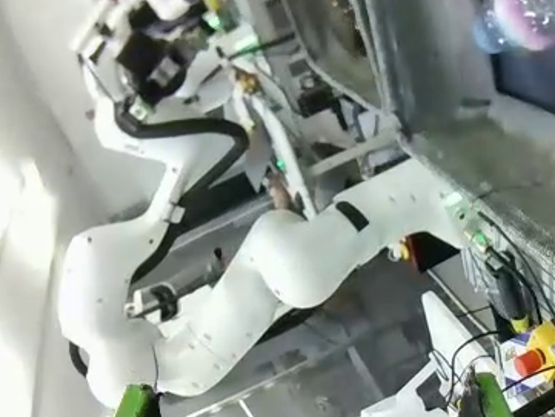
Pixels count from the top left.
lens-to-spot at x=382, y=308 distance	4.50 m
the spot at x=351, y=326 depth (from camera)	4.45 m
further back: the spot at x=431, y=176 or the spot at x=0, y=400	the spot at x=0, y=400
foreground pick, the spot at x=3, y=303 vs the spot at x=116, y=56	the spot at x=116, y=56
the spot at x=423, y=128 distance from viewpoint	0.47 m
